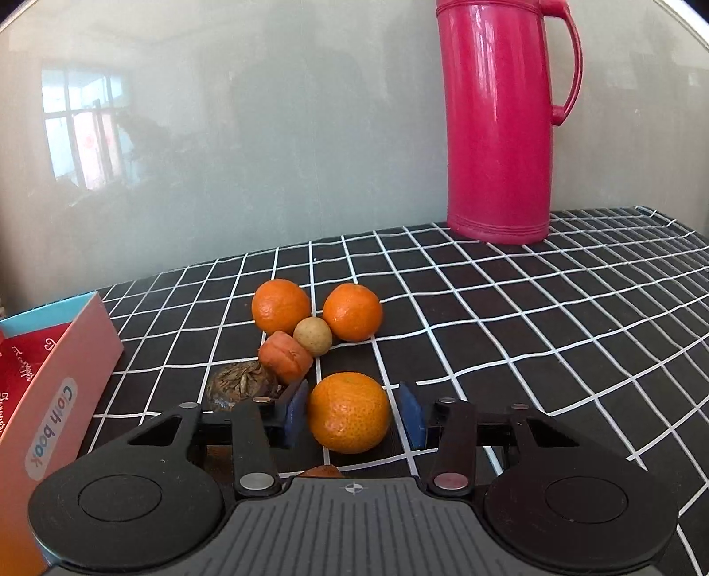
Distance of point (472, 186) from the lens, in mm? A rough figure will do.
337
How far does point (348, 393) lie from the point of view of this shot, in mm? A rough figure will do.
137
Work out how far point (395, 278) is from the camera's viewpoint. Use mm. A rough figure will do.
297
